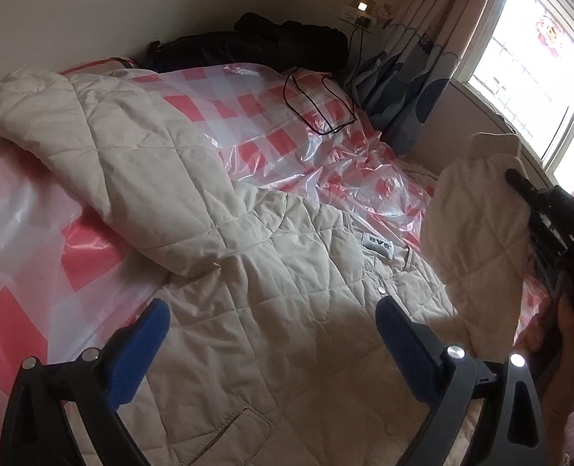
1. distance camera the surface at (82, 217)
14.7 cm
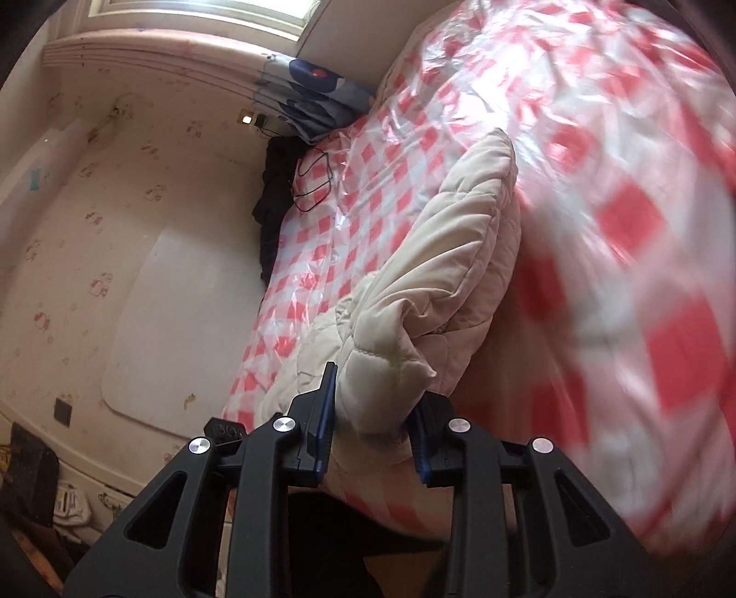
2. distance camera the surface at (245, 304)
114.4 cm
